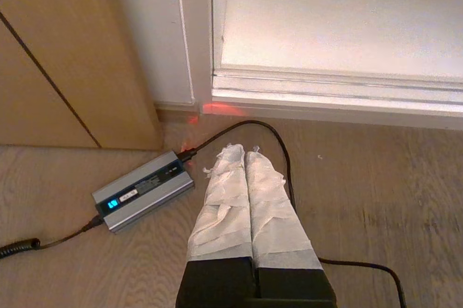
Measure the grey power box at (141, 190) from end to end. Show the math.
Actual span ≈ 21.6 cm
Edge pixels: (100, 215), (183, 166)
Span in the image = √((183 − 100)² + (215 − 166)²) = 96 px
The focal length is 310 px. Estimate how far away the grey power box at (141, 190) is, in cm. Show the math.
Depth = focal length × actual span ÷ span in the image = 310 × 21.6 ÷ 96 = 69.8 cm
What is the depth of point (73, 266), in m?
0.688
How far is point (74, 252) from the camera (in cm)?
70.1
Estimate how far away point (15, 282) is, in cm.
67.7
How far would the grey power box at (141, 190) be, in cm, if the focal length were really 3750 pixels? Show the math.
Depth = focal length × actual span ÷ span in the image = 3750 × 21.6 ÷ 96 = 843.8 cm
